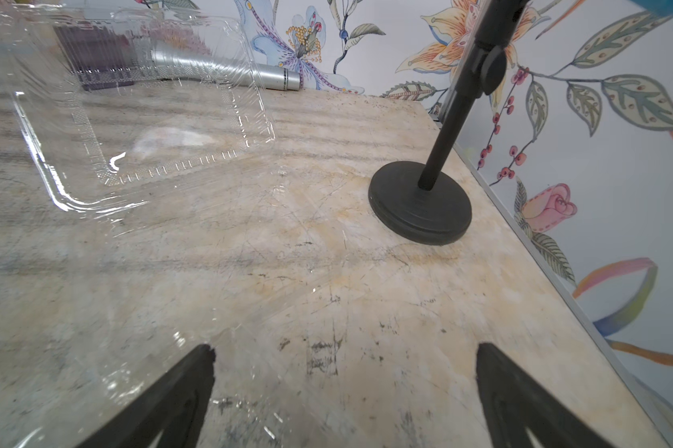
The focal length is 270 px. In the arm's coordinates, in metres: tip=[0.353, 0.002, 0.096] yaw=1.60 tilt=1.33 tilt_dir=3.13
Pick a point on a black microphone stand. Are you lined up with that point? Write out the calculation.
Black microphone stand: at (418, 201)
Going straight down, the gripper lands at: (320, 430)
Error right in the picture ≈ 0.088 m
Error up in the picture ≈ 0.181 m
Picture right, in the arm's axes = (cos(yaw), sin(yaw)) = (cos(1.60), sin(1.60)) = (-0.029, 1.000)
Picture up, in the arm's axes = (-sin(yaw), cos(yaw)) = (-1.000, -0.029)
Move = error right · picture right + error up · picture up = 0.088 · (-0.029, 1.000) + 0.181 · (-1.000, -0.029) = (-0.184, 0.083) m
Goal = tip + move = (0.353, 0.002) + (-0.184, 0.083) = (0.169, 0.085) m
Distance to move = √((-0.184)² + 0.083²) = 0.202 m
Lined up (within 0.02 m)? 0.202 ≥ 0.02, so no
